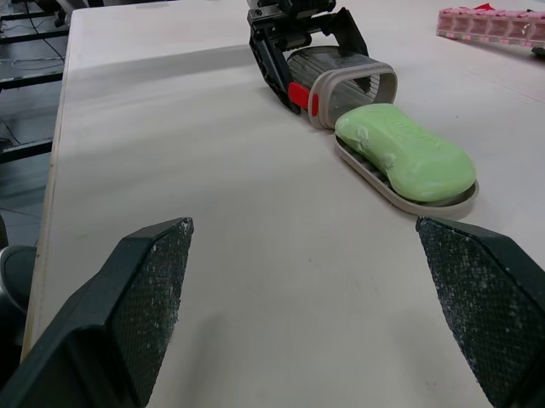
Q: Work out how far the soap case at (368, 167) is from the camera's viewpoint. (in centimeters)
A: 19.7 cm
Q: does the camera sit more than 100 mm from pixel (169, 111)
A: yes
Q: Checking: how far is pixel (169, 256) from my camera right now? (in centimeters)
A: 8.4 cm
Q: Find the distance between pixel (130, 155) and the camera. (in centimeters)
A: 21.6 cm
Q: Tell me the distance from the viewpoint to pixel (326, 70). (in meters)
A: 0.236 m
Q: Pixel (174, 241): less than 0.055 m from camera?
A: no
